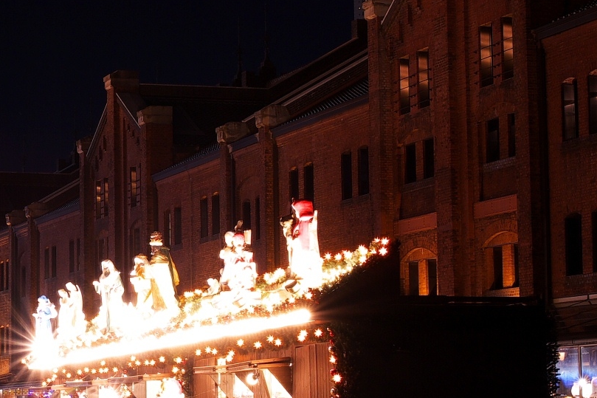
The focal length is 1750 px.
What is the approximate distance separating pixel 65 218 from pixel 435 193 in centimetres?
3084

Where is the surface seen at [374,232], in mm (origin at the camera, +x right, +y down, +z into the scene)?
(1977, 880, 45849)

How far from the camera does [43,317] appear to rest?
156 ft

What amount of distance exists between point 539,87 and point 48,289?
38.2m

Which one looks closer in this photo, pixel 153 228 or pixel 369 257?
pixel 369 257

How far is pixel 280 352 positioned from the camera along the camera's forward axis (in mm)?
25210

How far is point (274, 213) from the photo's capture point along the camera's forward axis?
51.6 meters

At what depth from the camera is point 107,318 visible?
38874mm

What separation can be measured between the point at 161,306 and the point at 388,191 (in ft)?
37.9

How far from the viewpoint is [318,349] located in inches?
947

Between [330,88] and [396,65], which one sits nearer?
[396,65]

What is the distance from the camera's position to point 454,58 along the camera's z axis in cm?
4245

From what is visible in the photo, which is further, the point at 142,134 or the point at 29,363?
the point at 142,134

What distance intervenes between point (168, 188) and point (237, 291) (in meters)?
32.7

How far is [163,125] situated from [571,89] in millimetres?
25746

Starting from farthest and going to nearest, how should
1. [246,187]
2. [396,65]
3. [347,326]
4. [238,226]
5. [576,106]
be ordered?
[246,187] > [396,65] > [576,106] > [238,226] > [347,326]

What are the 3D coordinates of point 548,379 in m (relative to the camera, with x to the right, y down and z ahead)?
(3.30, 2.37, 23.43)

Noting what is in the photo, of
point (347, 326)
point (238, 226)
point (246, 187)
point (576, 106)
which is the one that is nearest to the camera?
point (347, 326)

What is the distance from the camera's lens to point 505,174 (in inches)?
1606

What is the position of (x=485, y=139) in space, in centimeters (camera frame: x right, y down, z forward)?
(443, -141, 4172)

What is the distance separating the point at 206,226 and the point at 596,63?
2197cm

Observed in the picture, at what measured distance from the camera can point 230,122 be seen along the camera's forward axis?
58161 mm

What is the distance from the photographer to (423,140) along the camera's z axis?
44.2 meters
